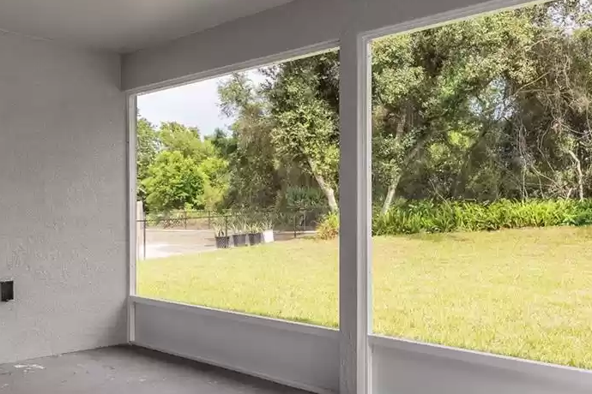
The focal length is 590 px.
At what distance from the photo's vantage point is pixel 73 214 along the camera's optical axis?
16.6ft

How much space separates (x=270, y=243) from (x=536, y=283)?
1.98 m

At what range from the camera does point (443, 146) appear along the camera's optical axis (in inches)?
135

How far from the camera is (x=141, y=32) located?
15.3 feet

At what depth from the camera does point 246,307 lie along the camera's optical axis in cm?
444

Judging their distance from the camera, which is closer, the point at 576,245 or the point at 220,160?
the point at 576,245

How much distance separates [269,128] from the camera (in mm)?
4427

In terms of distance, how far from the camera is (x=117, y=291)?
17.5 ft

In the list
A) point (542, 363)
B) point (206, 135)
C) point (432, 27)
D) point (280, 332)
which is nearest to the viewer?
point (542, 363)

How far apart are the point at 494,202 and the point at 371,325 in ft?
3.40

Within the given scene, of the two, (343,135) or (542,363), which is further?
(343,135)

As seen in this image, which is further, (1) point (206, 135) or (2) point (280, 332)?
(1) point (206, 135)

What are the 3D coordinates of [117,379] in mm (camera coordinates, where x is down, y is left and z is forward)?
(1285, 1235, 4156)

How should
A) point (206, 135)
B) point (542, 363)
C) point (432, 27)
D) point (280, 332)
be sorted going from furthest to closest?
point (206, 135) → point (280, 332) → point (432, 27) → point (542, 363)

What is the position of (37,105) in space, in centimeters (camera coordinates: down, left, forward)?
(-72, 206, 486)

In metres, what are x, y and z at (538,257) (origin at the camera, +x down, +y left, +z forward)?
(0.32, -1.29, 3.07)

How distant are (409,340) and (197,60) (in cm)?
270

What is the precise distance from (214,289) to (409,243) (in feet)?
6.07

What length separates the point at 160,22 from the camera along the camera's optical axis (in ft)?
14.5

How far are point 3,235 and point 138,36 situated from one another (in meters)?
1.87

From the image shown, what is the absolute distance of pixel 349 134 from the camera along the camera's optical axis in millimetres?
3636

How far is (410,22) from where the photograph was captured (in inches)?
132

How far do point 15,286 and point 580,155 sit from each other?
4.11m
